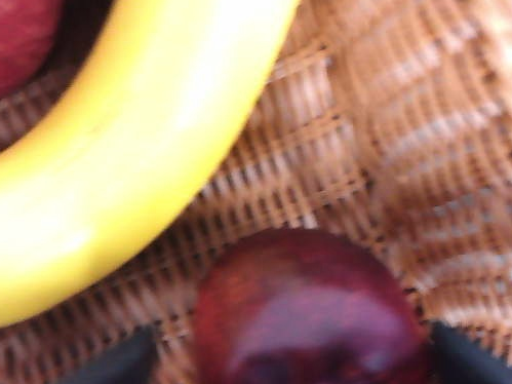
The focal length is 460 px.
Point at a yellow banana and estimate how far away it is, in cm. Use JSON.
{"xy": [123, 150], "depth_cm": 11.3}
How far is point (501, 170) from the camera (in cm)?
12.0
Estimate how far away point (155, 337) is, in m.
0.118
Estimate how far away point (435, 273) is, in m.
0.153
